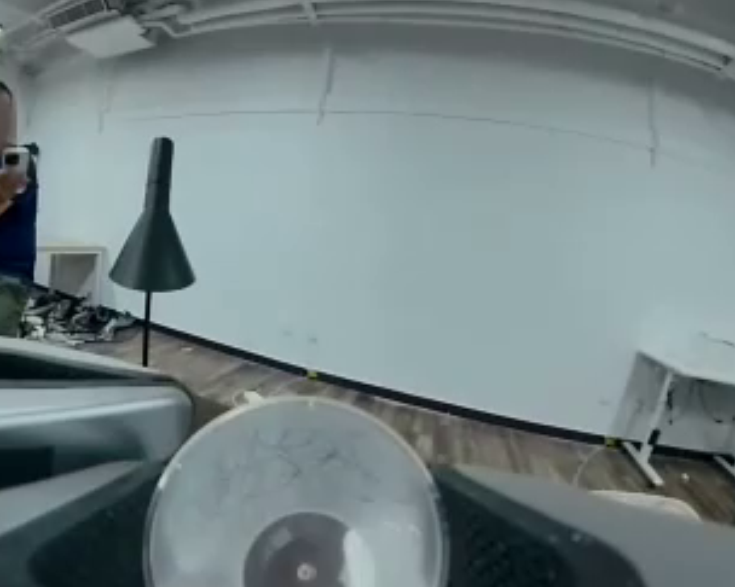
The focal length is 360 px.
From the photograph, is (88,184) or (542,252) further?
(88,184)

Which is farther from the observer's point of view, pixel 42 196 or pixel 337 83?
pixel 42 196

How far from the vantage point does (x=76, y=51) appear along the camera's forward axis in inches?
117.86

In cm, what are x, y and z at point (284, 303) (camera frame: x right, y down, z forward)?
(-65.3, 7.8, 281.7)

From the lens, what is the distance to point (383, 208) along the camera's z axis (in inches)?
102.64

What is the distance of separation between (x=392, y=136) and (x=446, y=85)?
54.1cm

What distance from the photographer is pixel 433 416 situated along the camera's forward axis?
2587 millimetres

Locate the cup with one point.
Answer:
(296, 554)

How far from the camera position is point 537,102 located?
233.8cm

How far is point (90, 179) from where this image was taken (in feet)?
10.284

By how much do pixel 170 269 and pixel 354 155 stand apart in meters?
2.347

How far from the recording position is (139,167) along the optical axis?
2988mm

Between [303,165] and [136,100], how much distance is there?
6.792 feet

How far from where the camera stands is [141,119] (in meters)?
2.943

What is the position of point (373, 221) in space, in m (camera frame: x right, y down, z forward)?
(0.051, -0.525, 2.628)

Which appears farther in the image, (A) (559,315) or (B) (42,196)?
(B) (42,196)

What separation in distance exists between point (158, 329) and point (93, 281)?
1.000 metres

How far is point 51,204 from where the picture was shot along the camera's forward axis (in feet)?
10.820
